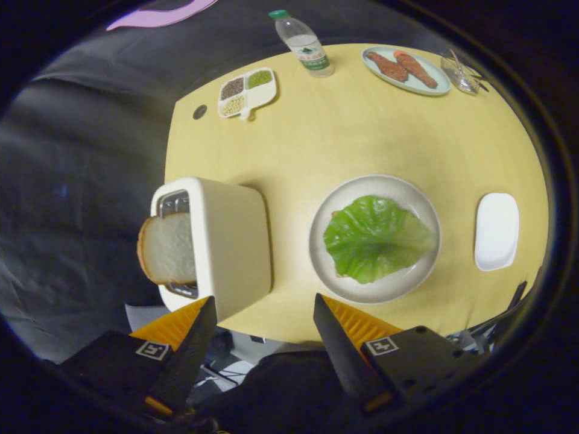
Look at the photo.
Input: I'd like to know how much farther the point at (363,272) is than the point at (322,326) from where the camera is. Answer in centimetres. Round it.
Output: about 17 cm
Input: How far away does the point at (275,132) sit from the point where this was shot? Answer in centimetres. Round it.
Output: about 36 cm
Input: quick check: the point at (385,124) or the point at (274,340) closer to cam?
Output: the point at (385,124)
